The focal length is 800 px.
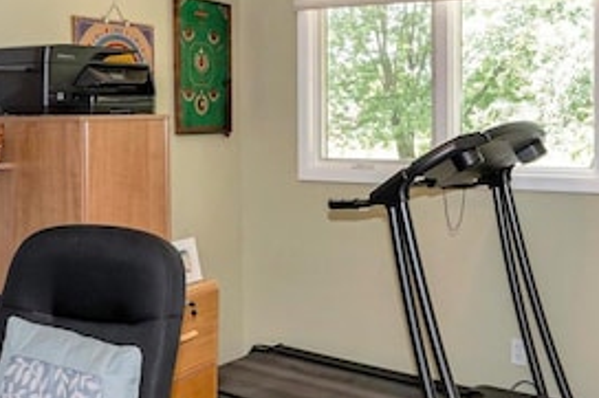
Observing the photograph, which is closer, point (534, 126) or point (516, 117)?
point (534, 126)

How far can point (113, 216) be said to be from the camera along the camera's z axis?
9.46ft

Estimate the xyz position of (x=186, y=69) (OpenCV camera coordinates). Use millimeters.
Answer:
(-536, -628, 3875)

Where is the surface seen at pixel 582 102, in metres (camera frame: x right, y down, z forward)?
(1.23, -0.42, 3.37)

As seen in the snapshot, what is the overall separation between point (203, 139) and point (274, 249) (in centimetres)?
69

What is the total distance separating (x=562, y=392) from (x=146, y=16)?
7.98 ft

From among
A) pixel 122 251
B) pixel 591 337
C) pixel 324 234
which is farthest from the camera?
pixel 324 234

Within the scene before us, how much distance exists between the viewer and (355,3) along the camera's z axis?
383 cm

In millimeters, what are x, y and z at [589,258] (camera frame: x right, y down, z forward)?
(1236, 253, 3354)

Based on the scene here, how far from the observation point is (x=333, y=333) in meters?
4.10

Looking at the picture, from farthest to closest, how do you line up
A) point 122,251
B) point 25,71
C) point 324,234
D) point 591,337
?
point 324,234
point 591,337
point 25,71
point 122,251

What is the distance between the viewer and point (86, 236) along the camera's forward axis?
210cm

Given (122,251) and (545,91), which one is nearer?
(122,251)

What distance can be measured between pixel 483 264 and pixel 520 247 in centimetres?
36

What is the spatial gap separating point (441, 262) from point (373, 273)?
37cm

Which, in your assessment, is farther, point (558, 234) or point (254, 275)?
point (254, 275)

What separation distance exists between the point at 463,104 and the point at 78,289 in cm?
217

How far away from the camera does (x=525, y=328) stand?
3.24 metres

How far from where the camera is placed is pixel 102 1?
11.4 feet

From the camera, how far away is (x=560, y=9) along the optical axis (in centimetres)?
337

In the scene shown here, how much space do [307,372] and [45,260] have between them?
6.24 feet

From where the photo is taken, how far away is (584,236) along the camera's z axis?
11.0ft

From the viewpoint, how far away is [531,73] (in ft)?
11.4
